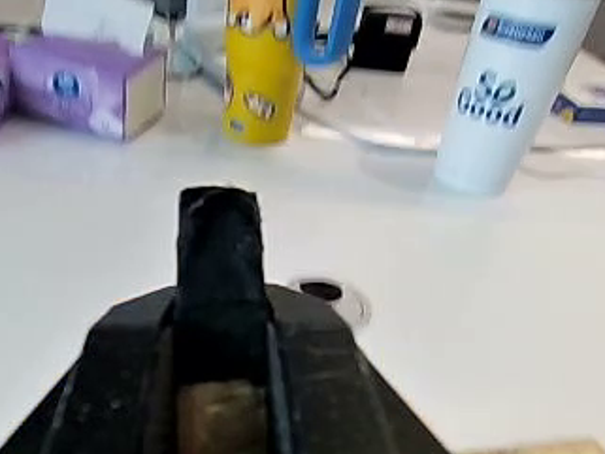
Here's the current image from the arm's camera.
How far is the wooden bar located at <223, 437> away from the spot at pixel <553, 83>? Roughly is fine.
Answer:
I'd say 0.50 metres.
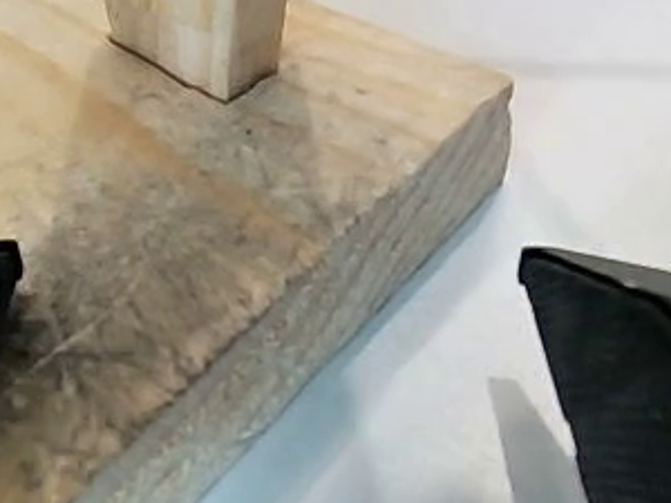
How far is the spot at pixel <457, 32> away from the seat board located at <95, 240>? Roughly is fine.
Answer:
I'd say 0.11 metres.
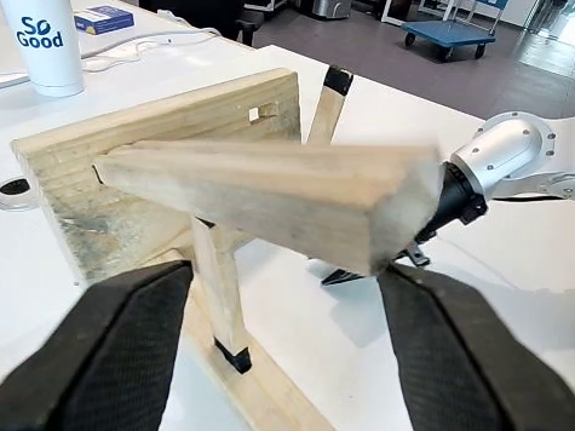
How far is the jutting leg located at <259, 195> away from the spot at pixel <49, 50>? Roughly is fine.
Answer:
I'd say 0.56 metres.
